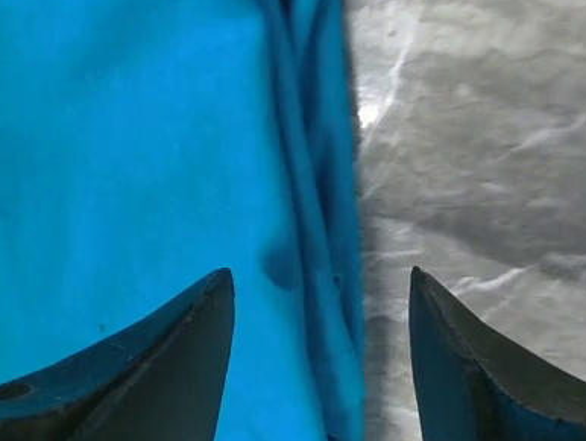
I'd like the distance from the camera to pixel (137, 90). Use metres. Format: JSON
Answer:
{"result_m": 0.158}
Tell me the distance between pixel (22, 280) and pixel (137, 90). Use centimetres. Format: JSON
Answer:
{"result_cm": 9.4}
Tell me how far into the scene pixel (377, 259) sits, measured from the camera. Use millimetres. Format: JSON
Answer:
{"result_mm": 173}
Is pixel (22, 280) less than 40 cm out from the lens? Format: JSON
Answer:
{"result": true}
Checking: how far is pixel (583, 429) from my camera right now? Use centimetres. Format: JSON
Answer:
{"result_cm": 4.1}
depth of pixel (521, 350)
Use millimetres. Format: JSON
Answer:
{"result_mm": 92}
